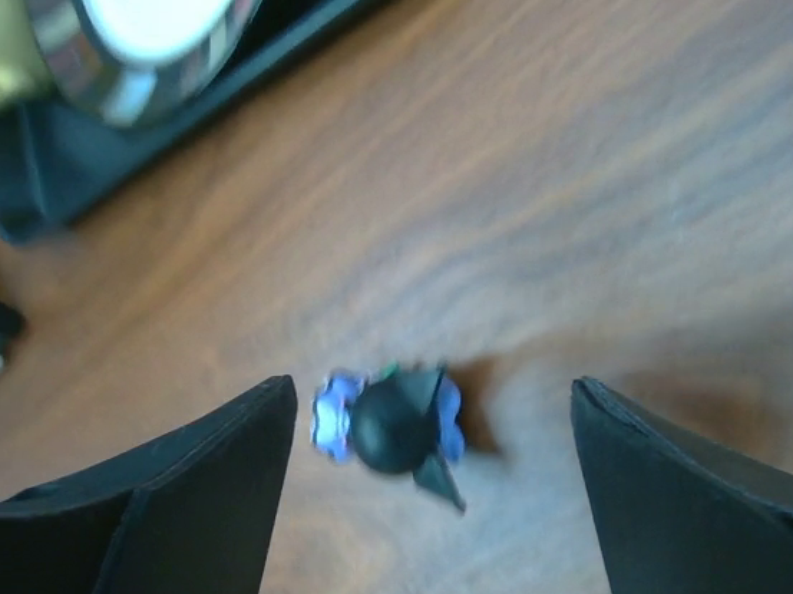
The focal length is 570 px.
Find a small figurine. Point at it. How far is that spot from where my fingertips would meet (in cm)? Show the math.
Where the fingertips would meet: at (430, 386), depth ≈ 14.9 cm
Small figurine: at (390, 418), depth ≈ 18.4 cm
Forward = object depth - fingertip depth = 18.4 - 14.9 = 3.5 cm
Right of the fingertips ≈ -1.3 cm
Down from the fingertips ≈ 1.5 cm
Distance = √(forward² + right² + down²) = √(3.5² + (-1.3)² + 1.5²) = 4.0 cm
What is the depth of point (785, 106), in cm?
14.9
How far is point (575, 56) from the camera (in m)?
0.177
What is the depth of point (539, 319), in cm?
18.8
